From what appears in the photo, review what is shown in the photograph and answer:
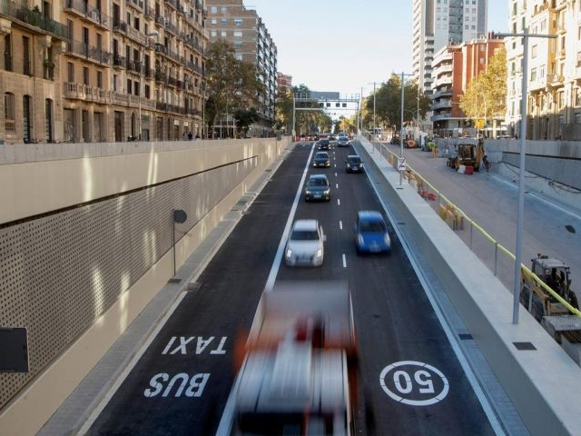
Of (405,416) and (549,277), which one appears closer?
(405,416)

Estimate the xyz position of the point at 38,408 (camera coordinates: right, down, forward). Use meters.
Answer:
(-4.11, 3.12, 10.90)

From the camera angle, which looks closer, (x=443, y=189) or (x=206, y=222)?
(x=206, y=222)

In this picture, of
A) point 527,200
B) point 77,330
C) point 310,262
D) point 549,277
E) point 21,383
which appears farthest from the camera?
point 527,200

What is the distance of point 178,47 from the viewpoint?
75105 mm

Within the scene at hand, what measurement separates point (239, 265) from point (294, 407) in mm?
15066

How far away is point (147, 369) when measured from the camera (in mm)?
13837

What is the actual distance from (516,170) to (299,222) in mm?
35497

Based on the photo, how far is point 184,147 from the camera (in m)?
25.7

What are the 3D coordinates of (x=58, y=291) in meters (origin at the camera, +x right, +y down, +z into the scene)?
(-4.23, 1.34, 12.16)

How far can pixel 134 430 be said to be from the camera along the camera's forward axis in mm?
11101

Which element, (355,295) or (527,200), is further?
(527,200)

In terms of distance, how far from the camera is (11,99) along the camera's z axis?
34.8 metres

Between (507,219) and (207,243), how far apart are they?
17733 millimetres

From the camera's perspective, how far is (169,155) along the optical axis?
22.3m

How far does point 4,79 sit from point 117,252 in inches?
852

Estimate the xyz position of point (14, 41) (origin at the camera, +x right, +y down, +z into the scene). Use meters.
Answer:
(-14.35, -9.25, 34.88)

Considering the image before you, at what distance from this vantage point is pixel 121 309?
628 inches

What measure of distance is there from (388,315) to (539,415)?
24.7 feet

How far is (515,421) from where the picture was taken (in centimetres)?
1086

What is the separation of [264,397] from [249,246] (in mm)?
18440

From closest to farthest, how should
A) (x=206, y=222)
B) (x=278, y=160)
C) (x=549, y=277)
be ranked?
(x=549, y=277), (x=206, y=222), (x=278, y=160)

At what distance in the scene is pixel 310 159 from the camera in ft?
242
